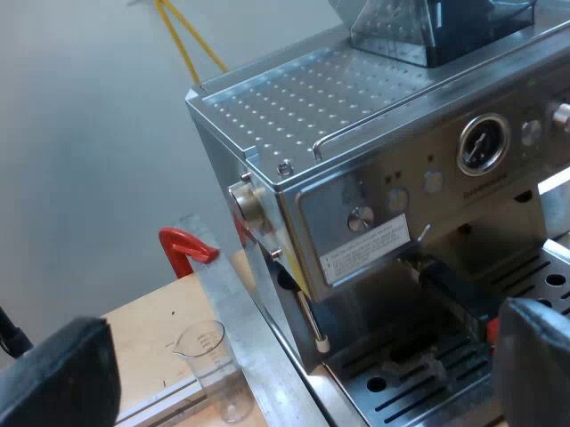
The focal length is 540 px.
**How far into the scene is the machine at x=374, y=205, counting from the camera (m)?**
0.368 m

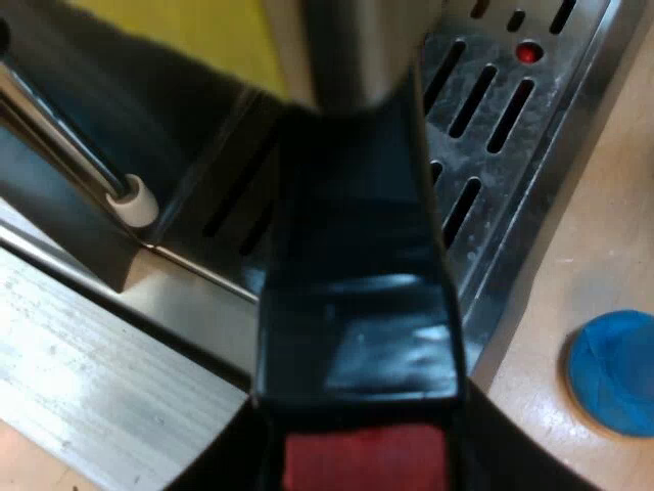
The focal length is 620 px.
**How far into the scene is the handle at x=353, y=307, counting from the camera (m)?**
0.074 m

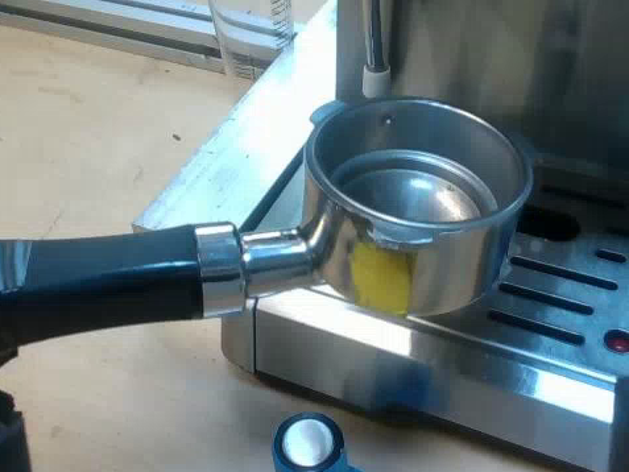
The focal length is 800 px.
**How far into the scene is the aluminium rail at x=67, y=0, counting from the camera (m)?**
0.585 m

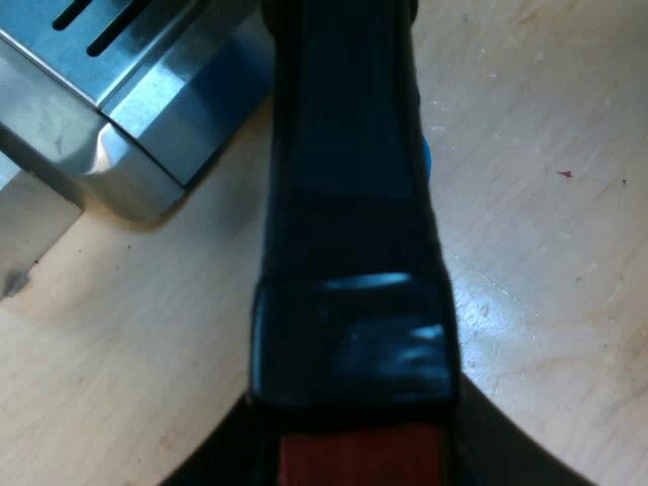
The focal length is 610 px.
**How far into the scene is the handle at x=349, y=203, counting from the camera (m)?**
0.080 m

